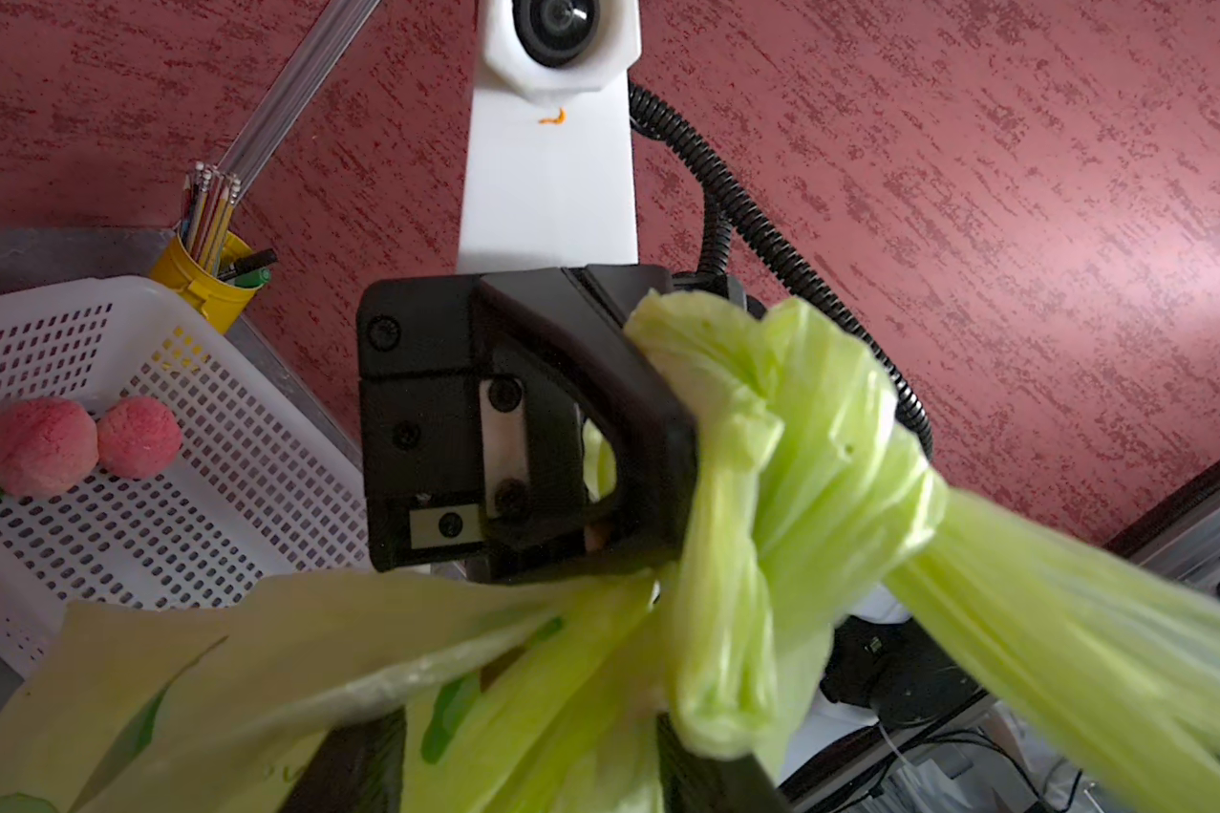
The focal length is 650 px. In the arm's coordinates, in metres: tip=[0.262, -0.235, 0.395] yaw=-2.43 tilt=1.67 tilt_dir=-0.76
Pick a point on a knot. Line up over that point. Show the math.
Knot: at (803, 490)
Going straight down, the gripper lands at: (530, 688)
Offset right in the picture ≈ 0.000 m
Offset up in the picture ≈ -0.008 m (measured parallel to the ground, though from here the point appears above the landing spot)
Picture right, in the arm's axes = (cos(yaw), sin(yaw)) = (cos(-2.43), sin(-2.43)) = (-0.757, -0.653)
Picture up, in the arm's axes = (-sin(yaw), cos(yaw)) = (0.653, -0.757)
Move = offset right × picture right + offset up × picture up = 0.000 × (-0.757, -0.653) + (-0.008) × (0.653, -0.757) = (-0.005, 0.006) m
Goal = tip + move = (0.262, -0.235) + (-0.005, 0.006) = (0.257, -0.229) m
Distance to move = √((-0.005)² + 0.006²) = 0.008 m
Already lined up (within 0.02 m)? 0.008 < 0.02, so yes
